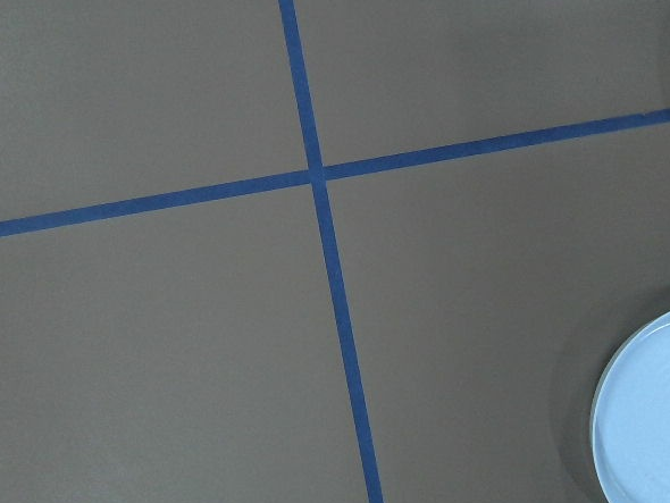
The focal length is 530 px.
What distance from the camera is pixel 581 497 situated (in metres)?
0.376

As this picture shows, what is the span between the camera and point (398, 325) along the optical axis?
0.369 meters

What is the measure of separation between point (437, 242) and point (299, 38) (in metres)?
0.170

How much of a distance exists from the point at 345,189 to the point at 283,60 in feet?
0.319

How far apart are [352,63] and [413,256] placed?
14.0 centimetres

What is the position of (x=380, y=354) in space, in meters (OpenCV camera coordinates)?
(0.032, 0.072, 0.369)

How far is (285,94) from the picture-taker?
0.361 metres

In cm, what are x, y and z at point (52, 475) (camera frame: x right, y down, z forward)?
(-19.3, 15.3, 36.5)

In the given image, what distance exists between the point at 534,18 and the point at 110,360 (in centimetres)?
37.6

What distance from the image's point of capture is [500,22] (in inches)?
14.29

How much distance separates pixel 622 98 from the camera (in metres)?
0.367

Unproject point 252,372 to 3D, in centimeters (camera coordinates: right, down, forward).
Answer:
(-5.7, 8.4, 36.6)

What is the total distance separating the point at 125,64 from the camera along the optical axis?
1.170 ft

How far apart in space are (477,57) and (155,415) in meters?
0.333

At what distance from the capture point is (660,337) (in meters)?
0.367

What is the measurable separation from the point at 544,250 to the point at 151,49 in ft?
0.997

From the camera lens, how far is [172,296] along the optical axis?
36.3 centimetres

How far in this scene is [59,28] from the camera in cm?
35.5
